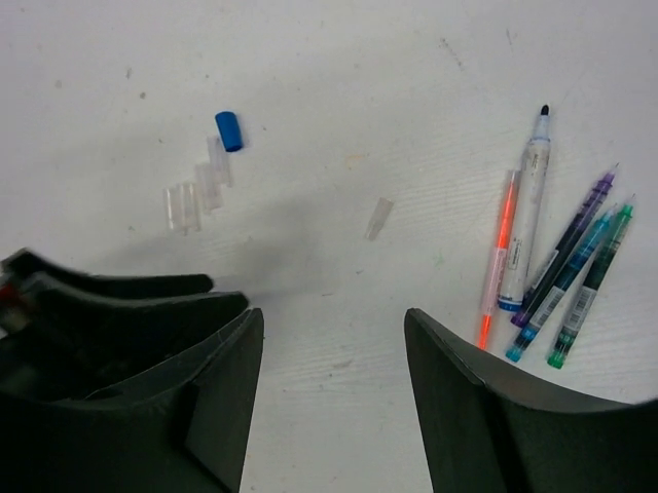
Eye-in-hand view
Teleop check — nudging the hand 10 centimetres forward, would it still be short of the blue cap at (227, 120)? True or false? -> true
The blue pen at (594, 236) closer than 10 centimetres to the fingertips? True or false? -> false
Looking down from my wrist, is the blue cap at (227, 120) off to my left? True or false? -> true
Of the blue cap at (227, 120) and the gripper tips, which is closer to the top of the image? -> the blue cap at (227, 120)
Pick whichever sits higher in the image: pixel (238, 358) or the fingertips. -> the fingertips
